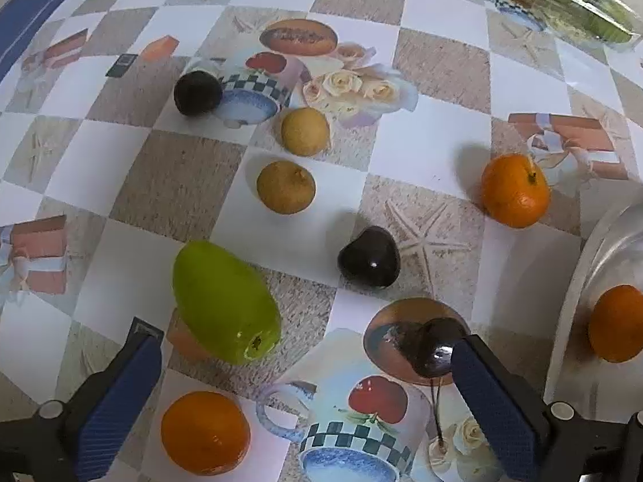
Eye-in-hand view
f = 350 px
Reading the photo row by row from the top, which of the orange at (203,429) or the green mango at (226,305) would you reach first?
the green mango
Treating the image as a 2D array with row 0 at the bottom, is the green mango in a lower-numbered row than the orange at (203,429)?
no
